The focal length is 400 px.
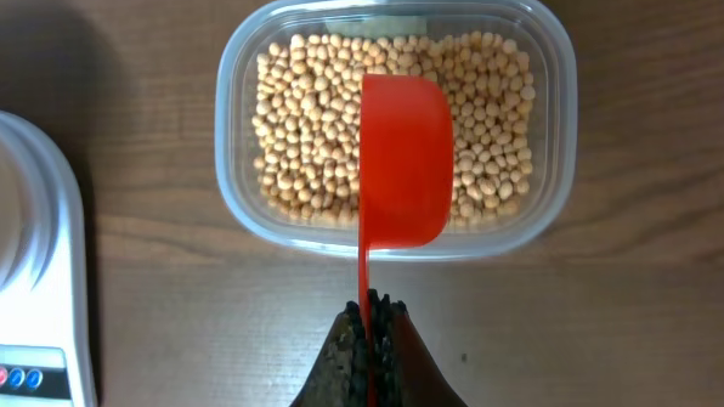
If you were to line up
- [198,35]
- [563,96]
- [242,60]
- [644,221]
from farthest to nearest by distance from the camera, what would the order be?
[198,35] → [644,221] → [242,60] → [563,96]

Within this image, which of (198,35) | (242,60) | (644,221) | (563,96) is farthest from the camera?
(198,35)

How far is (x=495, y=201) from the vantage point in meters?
0.187

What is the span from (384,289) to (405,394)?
0.192 metres

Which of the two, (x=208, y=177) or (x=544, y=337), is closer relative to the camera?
(x=544, y=337)

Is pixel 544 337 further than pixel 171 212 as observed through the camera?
No

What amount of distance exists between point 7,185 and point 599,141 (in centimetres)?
34.5

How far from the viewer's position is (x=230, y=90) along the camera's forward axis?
0.607ft

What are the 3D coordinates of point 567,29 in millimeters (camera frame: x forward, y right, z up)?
(229, 121, 102)

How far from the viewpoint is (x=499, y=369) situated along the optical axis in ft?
0.788

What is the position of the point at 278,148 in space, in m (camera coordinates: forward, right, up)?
(0.200, -0.042, 0.028)

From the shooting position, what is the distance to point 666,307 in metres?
0.226

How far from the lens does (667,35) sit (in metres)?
0.223

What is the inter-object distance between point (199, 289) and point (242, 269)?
35 mm

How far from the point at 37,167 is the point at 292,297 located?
0.185 m

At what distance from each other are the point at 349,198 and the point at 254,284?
107 millimetres

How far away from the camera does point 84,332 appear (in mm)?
268

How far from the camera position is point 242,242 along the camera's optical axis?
262 mm

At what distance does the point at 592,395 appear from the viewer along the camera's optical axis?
23.3 centimetres

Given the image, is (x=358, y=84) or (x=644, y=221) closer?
(x=358, y=84)

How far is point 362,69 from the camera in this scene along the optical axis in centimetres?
19.4

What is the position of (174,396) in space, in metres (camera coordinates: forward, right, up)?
(0.273, -0.131, -0.135)

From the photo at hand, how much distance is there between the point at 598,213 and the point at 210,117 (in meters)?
0.250
